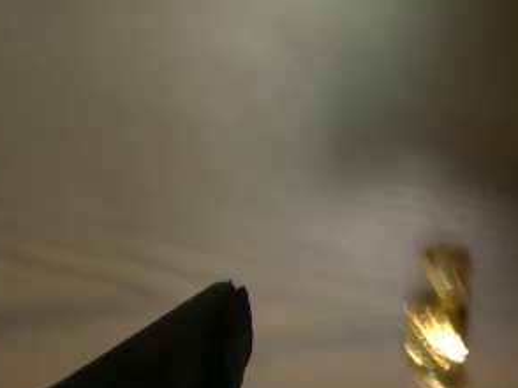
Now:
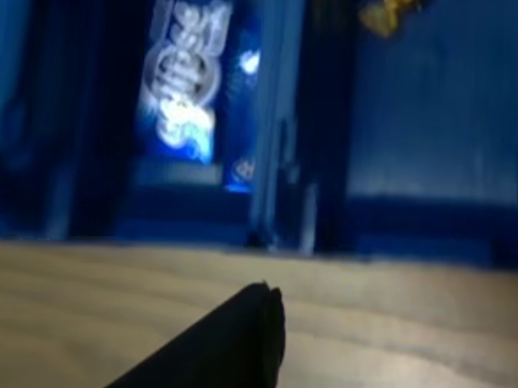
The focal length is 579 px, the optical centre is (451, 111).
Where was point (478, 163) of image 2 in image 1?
out of view
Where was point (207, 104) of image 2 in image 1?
out of view
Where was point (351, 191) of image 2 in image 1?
out of view
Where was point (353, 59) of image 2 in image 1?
out of view
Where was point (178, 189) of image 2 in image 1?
out of view
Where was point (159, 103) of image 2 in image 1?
out of view
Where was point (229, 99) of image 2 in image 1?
out of view
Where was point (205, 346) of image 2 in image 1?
on the gripper
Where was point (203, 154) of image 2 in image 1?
out of view
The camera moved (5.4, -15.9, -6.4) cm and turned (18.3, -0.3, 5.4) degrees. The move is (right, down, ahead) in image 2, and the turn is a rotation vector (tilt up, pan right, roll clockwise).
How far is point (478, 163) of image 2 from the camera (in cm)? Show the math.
In image 1: out of view, so can't triangulate
Depth by eye ≈ 26.7 cm
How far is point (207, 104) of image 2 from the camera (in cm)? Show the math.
In image 1: out of view, so can't triangulate
Depth by eye ≈ 25.1 cm
